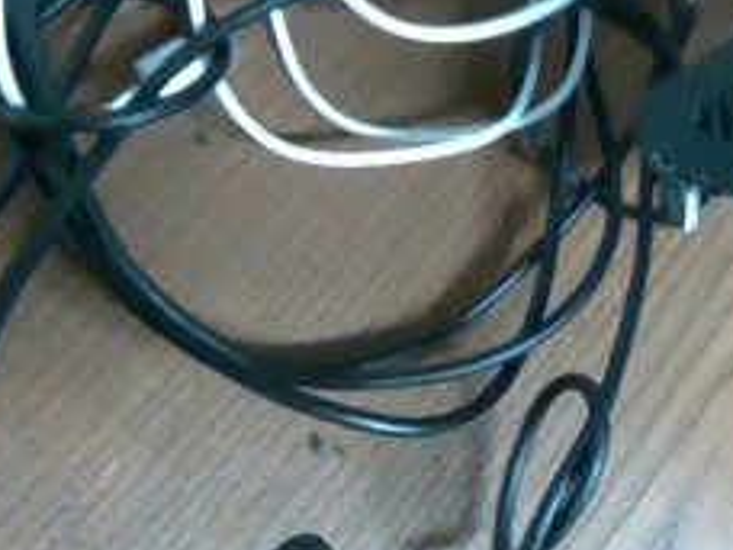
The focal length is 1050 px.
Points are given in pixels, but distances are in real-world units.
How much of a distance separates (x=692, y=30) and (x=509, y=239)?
100 mm

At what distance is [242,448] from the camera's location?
26.8 centimetres

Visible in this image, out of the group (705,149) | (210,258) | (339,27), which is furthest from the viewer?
(339,27)

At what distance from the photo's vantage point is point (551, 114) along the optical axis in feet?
1.000

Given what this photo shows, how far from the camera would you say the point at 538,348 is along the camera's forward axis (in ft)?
0.955

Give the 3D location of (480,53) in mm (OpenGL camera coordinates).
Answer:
(33, 65, -305)

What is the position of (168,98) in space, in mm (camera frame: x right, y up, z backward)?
(-45, 42, -266)

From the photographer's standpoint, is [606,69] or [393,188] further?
[606,69]

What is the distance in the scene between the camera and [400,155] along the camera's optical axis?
11.33 inches

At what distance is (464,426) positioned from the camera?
0.282 m

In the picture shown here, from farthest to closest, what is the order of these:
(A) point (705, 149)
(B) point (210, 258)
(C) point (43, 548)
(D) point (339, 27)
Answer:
(D) point (339, 27)
(B) point (210, 258)
(C) point (43, 548)
(A) point (705, 149)

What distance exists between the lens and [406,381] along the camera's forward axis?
27.6cm

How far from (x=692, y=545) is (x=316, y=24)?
180mm

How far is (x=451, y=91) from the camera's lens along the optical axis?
0.301m

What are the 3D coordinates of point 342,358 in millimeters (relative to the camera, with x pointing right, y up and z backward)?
(-5, -21, -278)

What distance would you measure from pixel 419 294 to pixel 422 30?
0.074 m

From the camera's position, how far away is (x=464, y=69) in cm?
30.3

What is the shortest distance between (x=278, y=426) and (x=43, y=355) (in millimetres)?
54

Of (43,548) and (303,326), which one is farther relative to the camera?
(303,326)

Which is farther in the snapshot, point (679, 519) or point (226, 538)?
point (679, 519)

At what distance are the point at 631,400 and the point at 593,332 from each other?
23 mm

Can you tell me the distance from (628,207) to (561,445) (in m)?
0.074

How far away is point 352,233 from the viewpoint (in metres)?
0.285
